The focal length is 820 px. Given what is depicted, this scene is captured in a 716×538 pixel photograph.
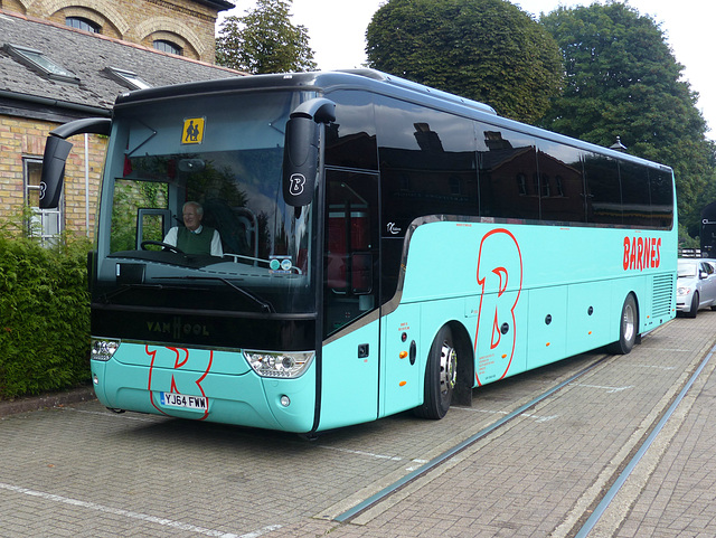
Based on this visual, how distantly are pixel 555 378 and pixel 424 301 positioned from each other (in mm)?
4390

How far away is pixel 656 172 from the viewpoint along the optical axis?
52.8 ft

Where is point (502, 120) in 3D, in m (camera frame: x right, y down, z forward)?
(1.77, -1.82, 10.07)

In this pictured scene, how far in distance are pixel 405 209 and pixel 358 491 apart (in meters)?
2.81

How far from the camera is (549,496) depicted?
19.9 feet

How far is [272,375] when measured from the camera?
21.6 ft

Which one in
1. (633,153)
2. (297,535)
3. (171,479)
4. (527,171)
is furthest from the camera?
(633,153)

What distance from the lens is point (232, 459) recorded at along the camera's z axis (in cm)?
709

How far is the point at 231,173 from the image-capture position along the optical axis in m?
6.83

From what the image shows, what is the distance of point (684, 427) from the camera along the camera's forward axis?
839cm

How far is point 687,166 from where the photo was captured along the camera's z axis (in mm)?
42844

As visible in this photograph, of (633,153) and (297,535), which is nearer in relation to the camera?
(297,535)

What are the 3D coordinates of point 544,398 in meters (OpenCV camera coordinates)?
(2.27, 1.58, 10.02)

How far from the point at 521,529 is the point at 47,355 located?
19.8ft

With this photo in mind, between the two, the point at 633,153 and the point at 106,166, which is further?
the point at 633,153

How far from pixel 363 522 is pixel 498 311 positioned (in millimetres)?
4698

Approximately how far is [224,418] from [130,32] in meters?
23.3

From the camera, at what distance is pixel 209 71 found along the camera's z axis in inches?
793

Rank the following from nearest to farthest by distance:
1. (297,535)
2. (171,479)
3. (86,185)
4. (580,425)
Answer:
1. (297,535)
2. (171,479)
3. (580,425)
4. (86,185)

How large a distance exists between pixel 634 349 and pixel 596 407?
611 centimetres

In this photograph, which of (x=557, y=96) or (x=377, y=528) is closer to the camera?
(x=377, y=528)

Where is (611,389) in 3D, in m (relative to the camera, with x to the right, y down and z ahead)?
(3.29, 1.57, 10.68)

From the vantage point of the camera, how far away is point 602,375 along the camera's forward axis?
12.0 metres
